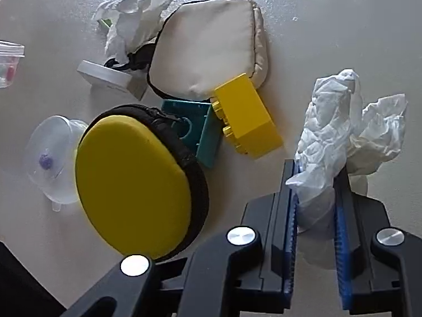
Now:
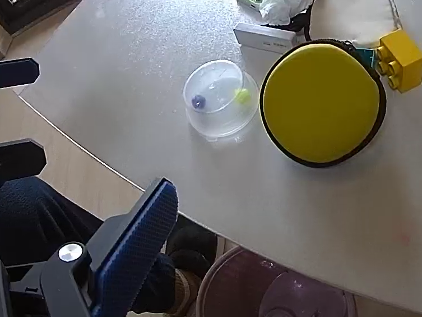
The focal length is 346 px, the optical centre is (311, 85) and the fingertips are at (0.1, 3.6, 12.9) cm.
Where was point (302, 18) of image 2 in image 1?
[148, 52]
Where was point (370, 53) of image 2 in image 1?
[205, 109]
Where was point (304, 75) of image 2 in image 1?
[106, 158]
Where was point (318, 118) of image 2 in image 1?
[125, 214]
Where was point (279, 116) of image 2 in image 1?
[91, 204]
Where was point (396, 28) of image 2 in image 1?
[252, 66]
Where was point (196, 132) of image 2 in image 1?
[45, 195]
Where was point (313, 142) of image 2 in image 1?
[129, 241]
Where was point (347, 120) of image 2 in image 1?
[158, 221]
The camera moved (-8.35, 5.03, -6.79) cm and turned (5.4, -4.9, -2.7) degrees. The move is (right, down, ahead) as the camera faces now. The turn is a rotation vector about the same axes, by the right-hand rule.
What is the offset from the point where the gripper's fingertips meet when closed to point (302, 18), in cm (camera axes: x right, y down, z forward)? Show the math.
Match in image 1: (148, 52)
Lens distortion: too large to triangulate
Depth by eye ≈ 28.9 cm
Right of the camera = (x - centre x) × depth / focal length = (302 - 311) × 28.9 / 346 = -0.8 cm
Down from the camera = (y - centre y) × depth / focal length = (18 - 85) × 28.9 / 346 = -5.6 cm
Offset = (right, down, depth) - fingertips = (-0.8, -5.6, 28.9) - (0.1, 3.6, 12.9) = (-0.9, -9.2, 16.0) cm
Would the fingertips close on that exact spot? no
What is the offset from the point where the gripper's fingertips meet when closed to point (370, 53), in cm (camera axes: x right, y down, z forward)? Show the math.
Match in image 1: (205, 109)
Lens distortion: small
Without the rotation = (205, 109) rotated by (-5.4, 4.9, 2.7) degrees = (234, 137)
Shift in x = 234 - 370 = -136 px
Pixels from centre = 234 - 311 = -77 px
Depth = (focal length × move right - pixels from centre × move ahead) / shift = (346 × (-8.35) - (-77) × (-6.79)) / (-136) = (-2889.1 - 522.83) / (-136) = -3411.93 / (-136) = 25.1 cm
Right of the camera = (x - centre x) × depth / focal length = (370 - 311) × 25.1 / 346 = 4.3 cm
Down from the camera = (y - centre y) × depth / focal length = (53 - 85) × 25.1 / 346 = -2.3 cm
Offset = (right, down, depth) - fingertips = (4.3, -2.3, 25.1) - (0.1, 3.6, 12.9) = (4.2, -5.9, 12.2) cm
Would the fingertips close on that exact spot? no
